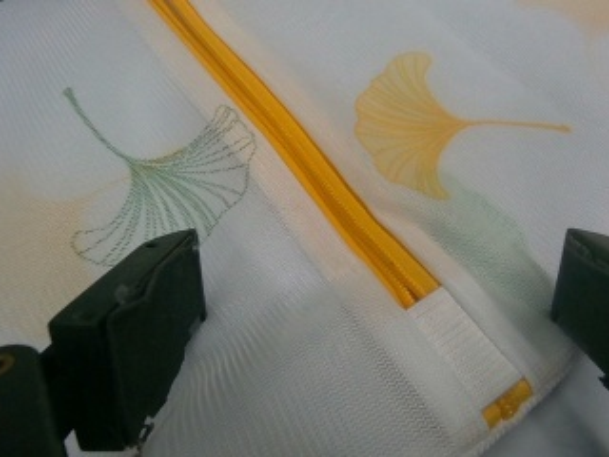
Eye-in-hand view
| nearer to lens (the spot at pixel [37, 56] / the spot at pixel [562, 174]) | spot at pixel [562, 174] |
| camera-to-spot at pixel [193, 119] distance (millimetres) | 129 |
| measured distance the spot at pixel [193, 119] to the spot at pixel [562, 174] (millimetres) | 111 |
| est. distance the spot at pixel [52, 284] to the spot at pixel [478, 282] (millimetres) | 104 |
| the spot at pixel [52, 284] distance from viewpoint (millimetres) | 107 |
